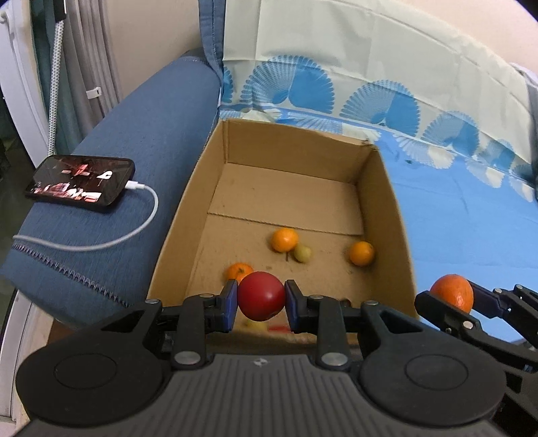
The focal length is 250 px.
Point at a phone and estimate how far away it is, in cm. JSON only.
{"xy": [90, 182], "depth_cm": 24.0}
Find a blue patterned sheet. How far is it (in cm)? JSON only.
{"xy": [466, 195], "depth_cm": 54.8}
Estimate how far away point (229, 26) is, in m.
0.51
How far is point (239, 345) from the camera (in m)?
0.23
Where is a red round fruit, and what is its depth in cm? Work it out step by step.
Location: (260, 293)
Edges: (240, 309), (280, 282)
Apparent span = √((280 - 240)² + (309 - 282)²) = 48 px
Actual span ≈ 2.7 cm
Distance from the camera = focal length · actual span / apparent span = 250 · 2.7 / 48 = 14.1 cm
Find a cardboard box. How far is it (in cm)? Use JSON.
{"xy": [258, 178], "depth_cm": 46.9}
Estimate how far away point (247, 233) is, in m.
0.40
